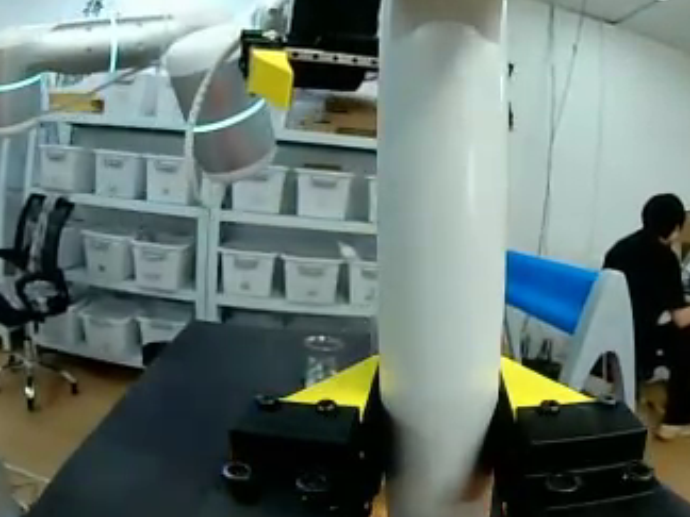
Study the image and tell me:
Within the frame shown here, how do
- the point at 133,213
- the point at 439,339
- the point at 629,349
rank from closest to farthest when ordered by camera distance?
the point at 439,339 → the point at 629,349 → the point at 133,213

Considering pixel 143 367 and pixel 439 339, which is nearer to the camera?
pixel 439 339

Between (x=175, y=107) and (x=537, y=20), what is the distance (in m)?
2.450

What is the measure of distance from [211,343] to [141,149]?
2.046 metres

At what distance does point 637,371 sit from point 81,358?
2889 millimetres

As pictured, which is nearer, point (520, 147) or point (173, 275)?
point (173, 275)

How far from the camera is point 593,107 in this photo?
8.918ft

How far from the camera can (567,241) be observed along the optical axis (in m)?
2.810

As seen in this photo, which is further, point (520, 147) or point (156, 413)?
point (520, 147)

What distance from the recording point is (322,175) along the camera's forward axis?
2150 mm

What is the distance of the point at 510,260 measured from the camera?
22.46 inches

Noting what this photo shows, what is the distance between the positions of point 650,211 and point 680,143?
1960mm

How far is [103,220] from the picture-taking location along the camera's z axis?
2.541m

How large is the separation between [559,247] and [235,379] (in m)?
2.652

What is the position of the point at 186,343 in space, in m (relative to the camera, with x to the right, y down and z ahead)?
(-0.334, 0.180, 0.885)

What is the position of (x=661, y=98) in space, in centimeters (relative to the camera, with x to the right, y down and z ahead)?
(246.4, -122.9, 273.5)

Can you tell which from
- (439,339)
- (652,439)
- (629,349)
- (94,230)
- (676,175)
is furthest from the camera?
(676,175)

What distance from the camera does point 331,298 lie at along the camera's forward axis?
7.275 ft

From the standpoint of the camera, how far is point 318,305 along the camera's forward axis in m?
2.227

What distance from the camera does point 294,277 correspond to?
2.181 m

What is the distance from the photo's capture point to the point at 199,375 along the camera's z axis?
737mm

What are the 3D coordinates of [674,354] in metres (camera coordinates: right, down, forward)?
(1.406, 0.482, 1.564)

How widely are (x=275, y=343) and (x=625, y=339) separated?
0.729 meters
